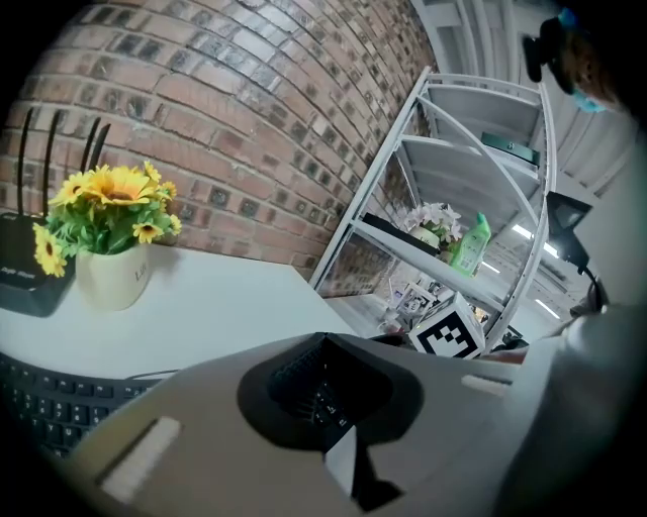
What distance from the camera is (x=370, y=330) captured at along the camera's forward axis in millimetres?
719

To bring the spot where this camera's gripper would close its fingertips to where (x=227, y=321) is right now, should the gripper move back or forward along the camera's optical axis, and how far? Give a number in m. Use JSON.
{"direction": "forward", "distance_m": 0.102}

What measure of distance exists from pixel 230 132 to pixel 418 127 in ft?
3.118

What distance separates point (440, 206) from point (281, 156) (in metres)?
0.515

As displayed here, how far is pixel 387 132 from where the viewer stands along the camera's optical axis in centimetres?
51.8

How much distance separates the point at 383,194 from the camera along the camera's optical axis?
70.9 centimetres

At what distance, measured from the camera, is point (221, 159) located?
0.870 ft

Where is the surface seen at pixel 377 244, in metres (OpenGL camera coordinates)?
(0.297, 0.068, -0.798)

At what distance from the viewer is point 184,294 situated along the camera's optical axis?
7.88 inches

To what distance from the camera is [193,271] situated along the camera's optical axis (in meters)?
0.258

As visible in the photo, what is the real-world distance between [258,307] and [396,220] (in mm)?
975

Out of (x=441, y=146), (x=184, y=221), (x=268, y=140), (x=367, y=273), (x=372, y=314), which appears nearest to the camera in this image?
(x=184, y=221)

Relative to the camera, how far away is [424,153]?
502 mm

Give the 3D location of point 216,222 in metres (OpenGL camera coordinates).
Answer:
(-0.262, 0.086, -0.327)

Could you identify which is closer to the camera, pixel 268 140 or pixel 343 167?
pixel 268 140

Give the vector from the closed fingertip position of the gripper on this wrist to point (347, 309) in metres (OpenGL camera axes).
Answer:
(0.126, -0.235, -0.697)

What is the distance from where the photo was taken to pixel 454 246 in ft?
1.421

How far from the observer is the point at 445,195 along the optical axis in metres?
0.684

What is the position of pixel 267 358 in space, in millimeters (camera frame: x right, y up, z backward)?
(-28, -52, -66)

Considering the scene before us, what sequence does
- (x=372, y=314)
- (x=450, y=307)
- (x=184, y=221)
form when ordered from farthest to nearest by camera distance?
(x=372, y=314) > (x=184, y=221) > (x=450, y=307)

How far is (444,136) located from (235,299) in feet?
4.412

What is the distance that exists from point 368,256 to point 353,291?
285mm

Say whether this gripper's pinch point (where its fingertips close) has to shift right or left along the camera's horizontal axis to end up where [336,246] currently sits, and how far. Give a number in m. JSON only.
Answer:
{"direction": "right", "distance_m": 0.042}

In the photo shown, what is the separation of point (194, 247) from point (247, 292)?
7.41 inches

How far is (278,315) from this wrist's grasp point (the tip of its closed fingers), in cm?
21.6

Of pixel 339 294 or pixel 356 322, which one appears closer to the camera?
pixel 356 322

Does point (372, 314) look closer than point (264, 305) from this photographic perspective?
No
